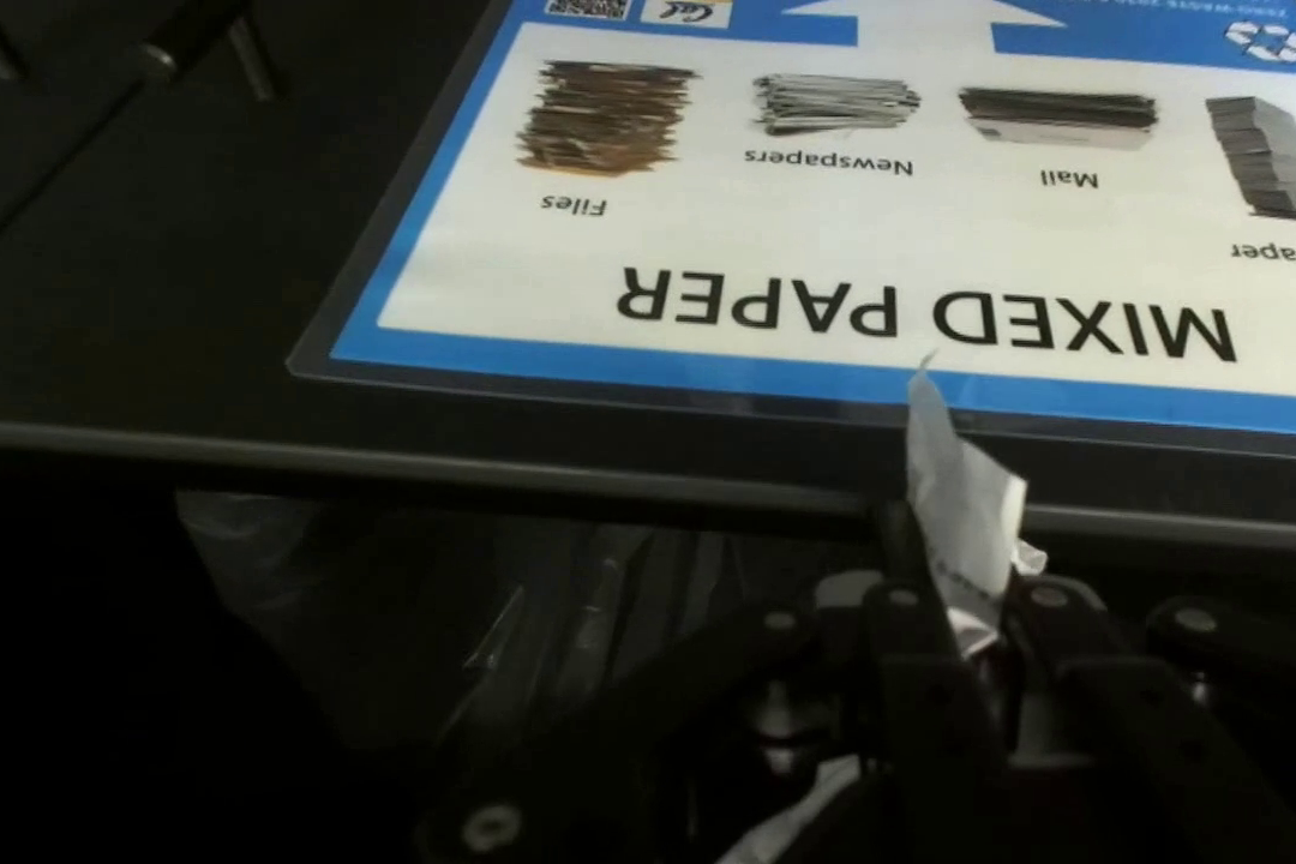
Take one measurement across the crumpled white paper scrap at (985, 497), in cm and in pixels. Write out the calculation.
True span ~ 2.1 cm
Edges: (916, 520), (1026, 485)
Span in the image = sqrt((1026 - 916)**2 + (520 - 485)**2) = 115 px
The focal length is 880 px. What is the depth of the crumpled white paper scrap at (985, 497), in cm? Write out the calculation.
Distance from the camera = focal length * true span / span in the image = 880 * 2.1 / 115 = 16.1 cm
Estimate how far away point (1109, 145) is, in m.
0.258
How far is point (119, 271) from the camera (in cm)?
21.1
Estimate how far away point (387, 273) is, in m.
0.213
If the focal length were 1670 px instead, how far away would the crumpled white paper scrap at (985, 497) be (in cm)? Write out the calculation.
Distance from the camera = focal length * true span / span in the image = 1670 * 2.1 / 115 = 30.5 cm
